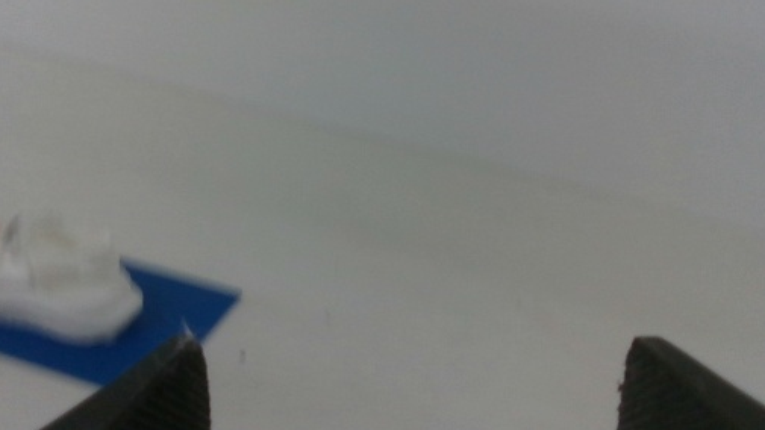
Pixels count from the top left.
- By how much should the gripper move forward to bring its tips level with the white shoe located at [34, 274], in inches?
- 8.4in more.
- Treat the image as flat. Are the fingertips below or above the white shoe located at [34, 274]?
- In the image, the fingertips are below the white shoe located at [34, 274].
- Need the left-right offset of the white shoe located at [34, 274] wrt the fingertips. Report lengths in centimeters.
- Should be 18.3cm to the left.
